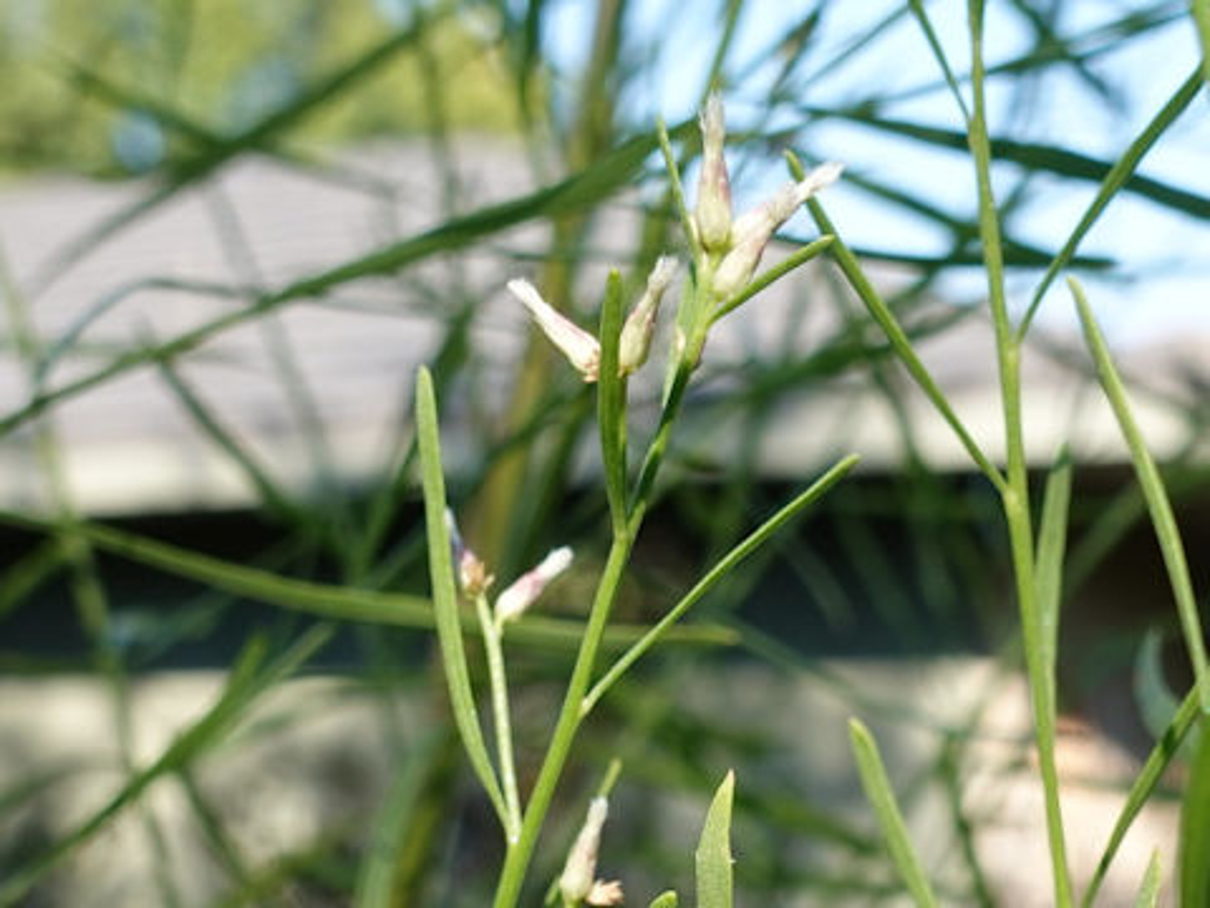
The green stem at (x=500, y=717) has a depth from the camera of 8.8 inches.
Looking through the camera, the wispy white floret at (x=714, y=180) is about 8.6 inches away.
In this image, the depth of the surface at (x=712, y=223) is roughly 8.5 inches.
